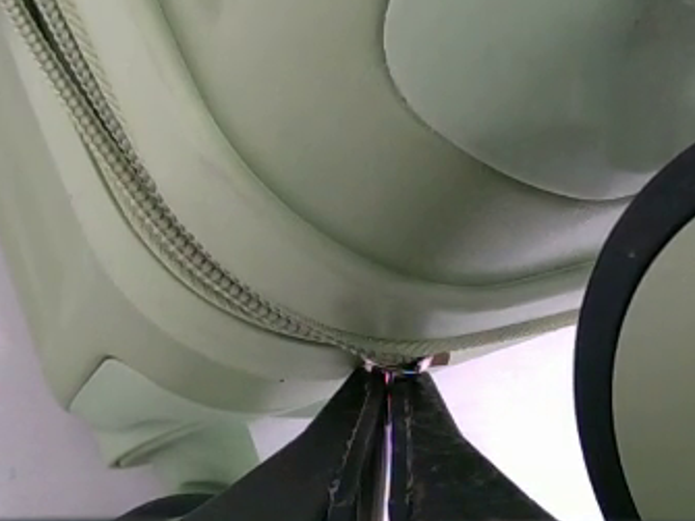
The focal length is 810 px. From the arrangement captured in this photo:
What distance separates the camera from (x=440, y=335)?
134 millimetres

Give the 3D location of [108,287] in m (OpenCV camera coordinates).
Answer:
(-0.044, 0.005, 0.153)

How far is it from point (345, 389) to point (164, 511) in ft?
0.315

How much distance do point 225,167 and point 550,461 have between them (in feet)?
0.753

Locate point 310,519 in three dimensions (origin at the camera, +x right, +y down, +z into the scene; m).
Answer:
(-0.004, 0.025, 0.079)

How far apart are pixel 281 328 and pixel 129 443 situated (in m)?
0.084

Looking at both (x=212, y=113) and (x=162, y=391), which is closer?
(x=212, y=113)

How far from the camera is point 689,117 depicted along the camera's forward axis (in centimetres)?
9.2

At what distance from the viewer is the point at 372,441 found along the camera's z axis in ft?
0.388

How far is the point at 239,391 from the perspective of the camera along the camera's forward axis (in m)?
0.157

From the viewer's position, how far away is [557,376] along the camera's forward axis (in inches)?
12.50

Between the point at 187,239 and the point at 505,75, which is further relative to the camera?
the point at 187,239

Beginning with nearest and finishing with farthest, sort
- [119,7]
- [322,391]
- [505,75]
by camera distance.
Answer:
[505,75]
[119,7]
[322,391]

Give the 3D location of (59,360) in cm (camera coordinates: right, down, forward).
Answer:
(-6.5, 2.3, 18.8)

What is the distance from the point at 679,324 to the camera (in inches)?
3.15

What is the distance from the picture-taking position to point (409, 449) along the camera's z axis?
99 millimetres

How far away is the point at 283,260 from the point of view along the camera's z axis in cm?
11.6

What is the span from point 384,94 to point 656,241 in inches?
1.40

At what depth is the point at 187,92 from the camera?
11.1cm

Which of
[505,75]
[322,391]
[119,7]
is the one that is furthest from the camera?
[322,391]

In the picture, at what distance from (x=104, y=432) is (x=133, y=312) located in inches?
2.52

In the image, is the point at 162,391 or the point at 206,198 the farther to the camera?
the point at 162,391
